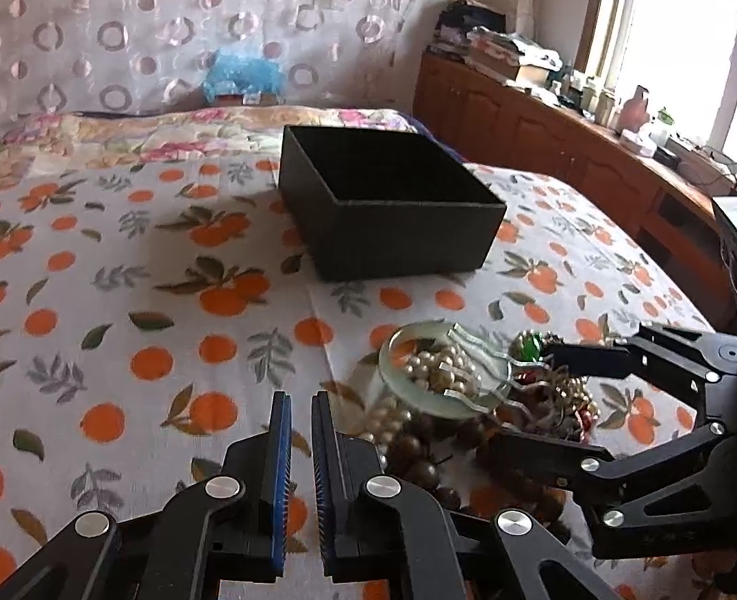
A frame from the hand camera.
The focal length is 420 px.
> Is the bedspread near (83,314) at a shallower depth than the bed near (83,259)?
yep
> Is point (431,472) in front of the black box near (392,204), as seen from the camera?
yep
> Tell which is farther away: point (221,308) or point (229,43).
point (229,43)
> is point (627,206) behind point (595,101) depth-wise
nope
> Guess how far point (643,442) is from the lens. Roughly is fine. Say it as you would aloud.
two hundred nineteen millimetres
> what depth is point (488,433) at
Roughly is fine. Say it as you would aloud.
one hundred ninety-two millimetres
